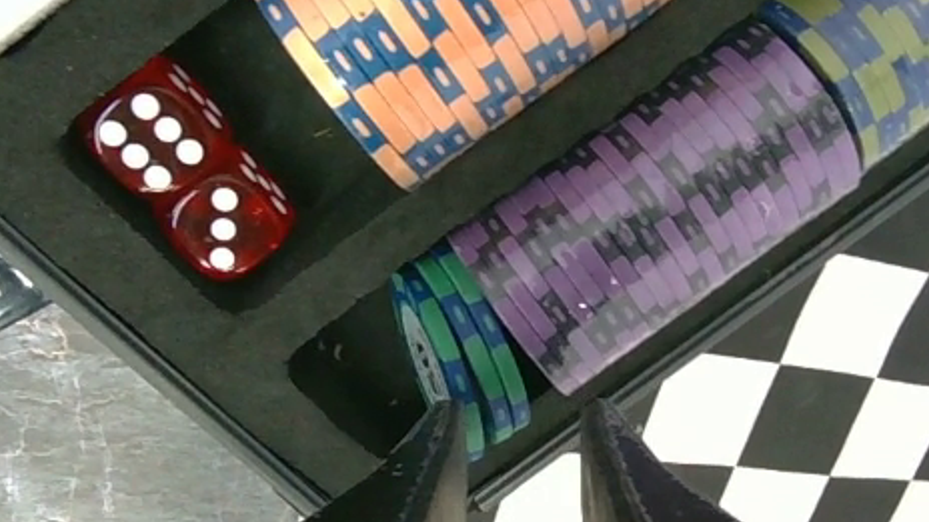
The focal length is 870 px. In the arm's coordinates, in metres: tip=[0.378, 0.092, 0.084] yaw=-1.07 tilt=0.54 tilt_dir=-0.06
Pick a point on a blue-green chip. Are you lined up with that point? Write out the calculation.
Blue-green chip: pixel (433, 345)
Where the gripper would land: (513, 398)
Gap right in the image ≈ -0.012 m
Gap up in the image ≈ 0.009 m
Image right, in the arm's axes = (cos(yaw), sin(yaw)) = (cos(-1.07), sin(-1.07)) = (0.480, -0.877)
Image up, in the arm's axes = (-sin(yaw), cos(yaw)) = (0.877, 0.480)
Move = gap right * image right + gap up * image up = -0.012 * (0.480, -0.877) + 0.009 * (0.877, 0.480) = (0.002, 0.015) m
Target = tip + move = (0.378, 0.092) + (0.002, 0.015) = (0.380, 0.107) m
Length of the move = sqrt(0.002^2 + 0.015^2) = 0.015 m
Lined up (within 0.02 m)? 0.015 < 0.02, so yes
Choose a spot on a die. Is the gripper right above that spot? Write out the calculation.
Die: pixel (157, 129)
Where the gripper would land: (513, 398)
Gap right in the image ≈ -0.052 m
Gap up in the image ≈ 0.048 m
Image right, in the arm's axes = (cos(yaw), sin(yaw)) = (cos(-1.07), sin(-1.07)) = (0.480, -0.877)
Image up, in the arm's axes = (-sin(yaw), cos(yaw)) = (0.877, 0.480)
Move = gap right * image right + gap up * image up = -0.052 * (0.480, -0.877) + 0.048 * (0.877, 0.480) = (0.017, 0.069) m
Target = tip + move = (0.378, 0.092) + (0.017, 0.069) = (0.395, 0.161) m
Length of the move = sqrt(0.017^2 + 0.069^2) = 0.071 m
Lined up (within 0.02 m)? 0.071 >= 0.02, so no
